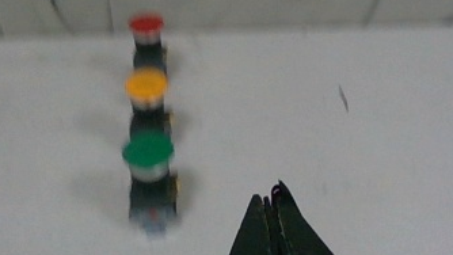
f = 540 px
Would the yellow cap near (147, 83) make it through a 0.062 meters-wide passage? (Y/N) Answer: Y.
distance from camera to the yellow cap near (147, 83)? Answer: Approximately 47.0 centimeters.
